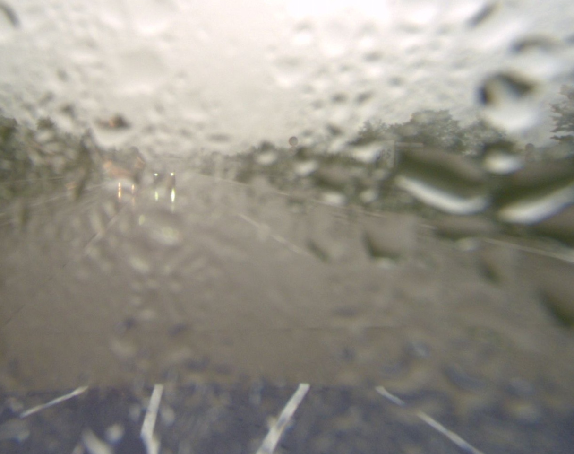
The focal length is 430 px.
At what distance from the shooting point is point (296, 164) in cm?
2627

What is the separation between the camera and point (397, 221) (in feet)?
42.1

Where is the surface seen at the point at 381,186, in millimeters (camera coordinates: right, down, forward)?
(2941, -1466, 16273)

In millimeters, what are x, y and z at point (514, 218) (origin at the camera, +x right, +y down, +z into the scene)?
(4468, -289, 10941)

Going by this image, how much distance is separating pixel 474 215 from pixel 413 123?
5623cm

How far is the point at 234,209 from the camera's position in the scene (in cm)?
1509

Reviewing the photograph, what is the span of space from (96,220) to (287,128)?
23.6 meters

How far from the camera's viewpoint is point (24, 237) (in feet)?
29.7

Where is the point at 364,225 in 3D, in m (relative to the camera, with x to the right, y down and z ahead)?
(1.71, -0.10, 12.01)

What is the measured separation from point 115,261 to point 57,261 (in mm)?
1086

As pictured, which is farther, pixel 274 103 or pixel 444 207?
pixel 274 103

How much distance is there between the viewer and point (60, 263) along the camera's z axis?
22.4 ft

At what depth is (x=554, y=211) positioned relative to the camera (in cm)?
1011

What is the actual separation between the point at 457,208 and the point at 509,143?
4900cm

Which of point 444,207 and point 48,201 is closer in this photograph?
point 444,207

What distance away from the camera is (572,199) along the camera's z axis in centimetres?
997

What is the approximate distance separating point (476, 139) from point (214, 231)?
52.7m

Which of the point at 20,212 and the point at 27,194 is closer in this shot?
the point at 20,212

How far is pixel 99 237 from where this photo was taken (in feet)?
31.0

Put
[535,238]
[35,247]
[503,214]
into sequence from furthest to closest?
[503,214] > [535,238] > [35,247]

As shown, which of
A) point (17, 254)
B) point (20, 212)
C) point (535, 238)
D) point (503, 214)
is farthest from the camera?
point (20, 212)

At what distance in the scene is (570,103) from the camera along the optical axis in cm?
3846

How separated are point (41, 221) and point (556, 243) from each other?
12.0 m
